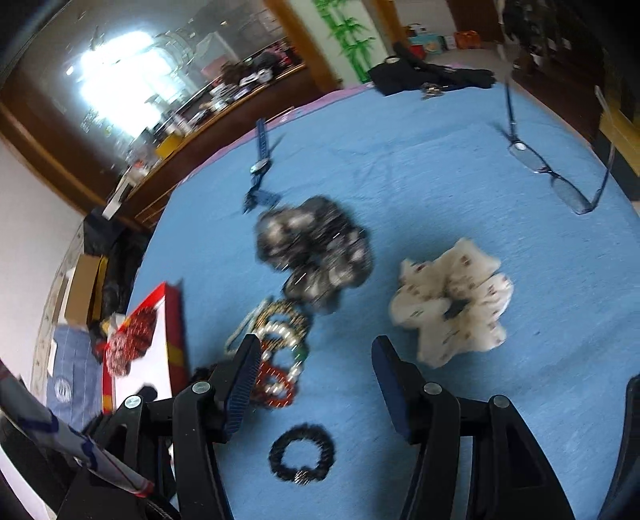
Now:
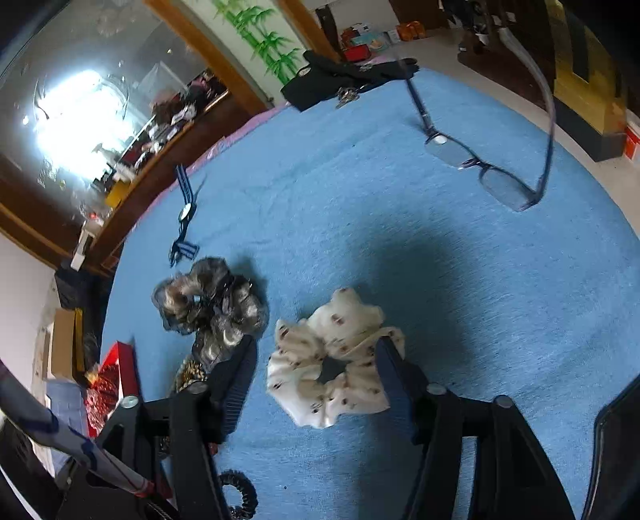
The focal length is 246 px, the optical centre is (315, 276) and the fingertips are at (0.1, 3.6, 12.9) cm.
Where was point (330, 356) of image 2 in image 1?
[457, 293]
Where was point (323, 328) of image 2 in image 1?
[451, 267]
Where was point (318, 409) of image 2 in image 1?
[447, 340]
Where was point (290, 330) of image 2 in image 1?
[426, 265]
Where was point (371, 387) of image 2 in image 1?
[489, 323]
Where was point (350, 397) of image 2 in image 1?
[474, 330]
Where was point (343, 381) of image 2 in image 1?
[464, 318]
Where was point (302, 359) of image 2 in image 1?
[433, 292]
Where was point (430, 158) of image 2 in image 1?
[512, 159]
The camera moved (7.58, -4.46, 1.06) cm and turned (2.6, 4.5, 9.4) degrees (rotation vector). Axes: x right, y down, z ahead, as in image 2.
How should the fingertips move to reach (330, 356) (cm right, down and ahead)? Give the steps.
In image 1: (457, 293)
Lens distortion: too large to triangulate
Depth by eye ≈ 14.0 cm
Right of the camera ≈ 0.9 cm
Down from the camera ≈ 4.8 cm
Offset = (right, down, depth) - fingertips = (0.9, 4.8, 14.0) - (0.1, 3.6, 12.9) = (0.8, 1.2, 1.1) cm
If I closed now, would that point be between the fingertips? maybe
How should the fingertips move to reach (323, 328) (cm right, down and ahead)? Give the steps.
In image 1: (451, 267)
Lens distortion: too large to triangulate
Depth by eye ≈ 14.4 cm
Right of the camera = (x - centre x) · depth / focal length = (323 - 315) · 14.4 / 246 = 0.5 cm
Down from the camera = (y - centre y) · depth / focal length = (328 - 276) · 14.4 / 246 = 3.0 cm
Offset = (right, down, depth) - fingertips = (0.5, 3.0, 14.4) - (0.1, 3.6, 12.9) = (0.4, -0.6, 1.5) cm
If I closed now, would that point be between the fingertips? no
